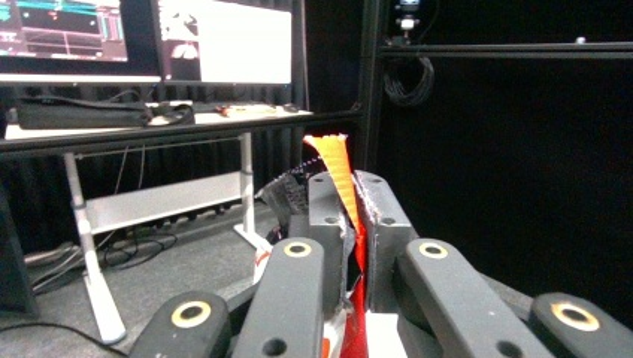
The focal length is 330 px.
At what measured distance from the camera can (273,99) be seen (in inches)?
72.26

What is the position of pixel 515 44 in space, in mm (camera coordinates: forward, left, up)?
(1006, -623, 424)

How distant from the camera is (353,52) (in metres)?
1.32

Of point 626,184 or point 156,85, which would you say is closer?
point 626,184

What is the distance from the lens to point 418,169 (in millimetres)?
1357

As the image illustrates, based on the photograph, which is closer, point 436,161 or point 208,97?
point 436,161

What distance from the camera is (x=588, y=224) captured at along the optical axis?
3.145ft

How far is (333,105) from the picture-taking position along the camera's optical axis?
1.37 meters

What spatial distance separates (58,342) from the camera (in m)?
1.12

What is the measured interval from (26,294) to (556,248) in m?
1.74

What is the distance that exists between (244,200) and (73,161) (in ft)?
2.56

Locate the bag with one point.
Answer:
(338, 175)

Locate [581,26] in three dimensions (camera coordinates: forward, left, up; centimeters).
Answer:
(88.2, -72.6, 42.0)

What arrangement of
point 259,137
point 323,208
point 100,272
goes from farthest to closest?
point 259,137
point 100,272
point 323,208

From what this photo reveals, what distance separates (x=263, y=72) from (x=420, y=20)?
2.501 feet

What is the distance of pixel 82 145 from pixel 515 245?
4.445 feet

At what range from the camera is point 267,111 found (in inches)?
50.70

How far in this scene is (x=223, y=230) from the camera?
1913 mm
